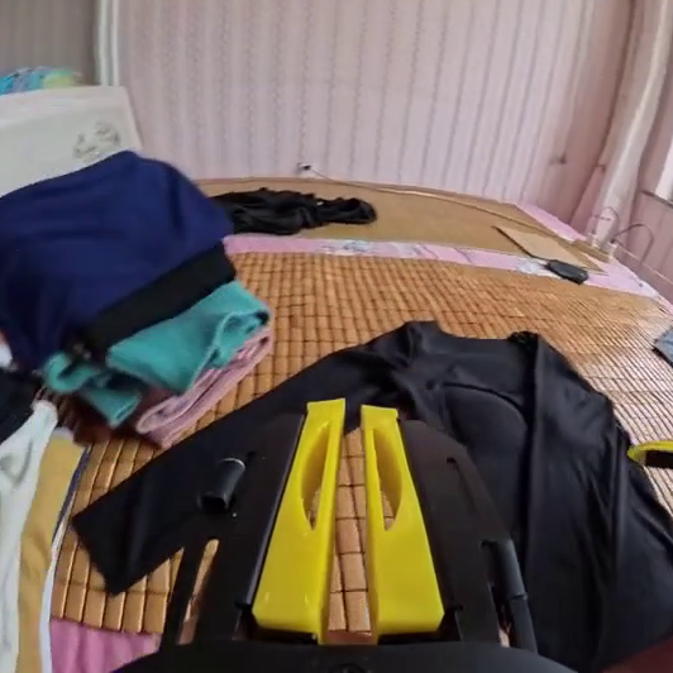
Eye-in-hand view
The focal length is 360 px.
the spot at pixel [531, 468] depth (from camera) (millimeters) = 360
measured depth of the spot at pixel [267, 203] (millimeters) = 1014
depth at the spot at pixel [114, 481] (millimeters) = 328
foreground pick, the spot at pixel [344, 287] vs the spot at pixel [566, 206] = spot at pixel [344, 287]
the spot at pixel [134, 347] range from camera (millimeters) = 287
the spot at pixel [444, 263] depth (from camera) (millimeters) = 861
